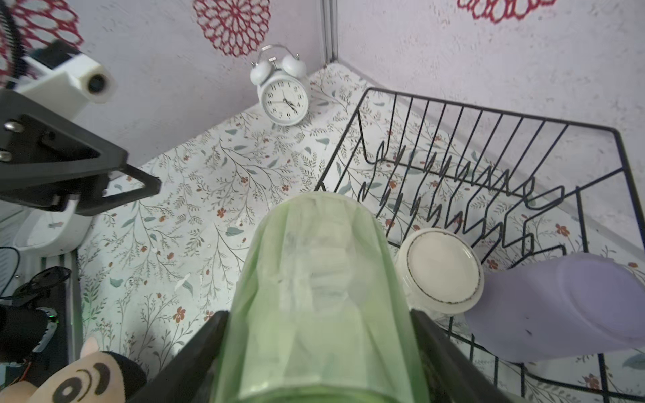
<question>What's the camera's distance to the point at (x=113, y=119)?
[a] 380 cm
[b] 49 cm
[c] 96 cm
[d] 191 cm</question>
<answer>b</answer>
<question>I want the depth gap: how far behind the point at (x=494, y=342) is the point at (x=269, y=93)?
[a] 22 cm
[b] 34 cm</question>
<answer>a</answer>
<question>Please report the distance between the lens and the point at (x=492, y=238).
[a] 6 cm
[b] 19 cm
[c] 35 cm
[d] 11 cm</question>
<answer>c</answer>
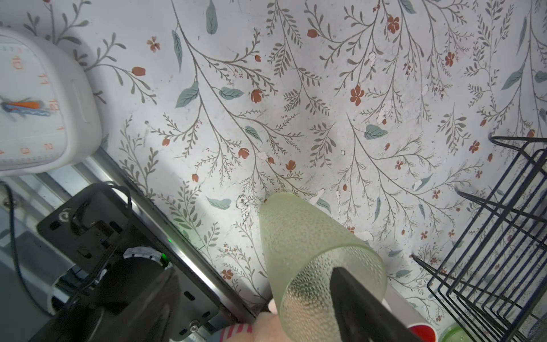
<question>What's the camera's distance to the point at (x=180, y=111)?
[a] 27 cm
[b] 19 cm
[c] 39 cm
[d] 13 cm</question>
<answer>b</answer>
<question>I want the depth gap: how far behind the point at (x=326, y=34) is the point at (x=400, y=275)?
[a] 19 cm
[b] 6 cm
[c] 11 cm</question>
<answer>c</answer>
<question>Please report the distance between the lens and the point at (x=146, y=273).
[a] 3 cm
[b] 2 cm
[c] 6 cm
[d] 12 cm</question>
<answer>d</answer>
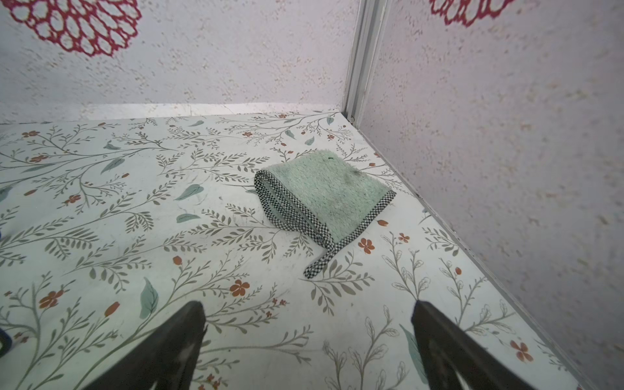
<question>What's the camera's distance to the point at (x=138, y=331)?
[a] 8 cm
[b] 4 cm
[c] 2 cm
[d] 16 cm</question>
<answer>d</answer>
<question>I want the depth gap: how far behind the point at (x=337, y=369) is the point at (x=476, y=45)?
[a] 11 cm
[b] 35 cm
[c] 16 cm
[d] 24 cm</question>
<answer>a</answer>
<question>Please report the distance between the lens and the point at (x=176, y=31).
[a] 18 cm
[b] 36 cm
[c] 9 cm
[d] 4 cm</question>
<answer>b</answer>
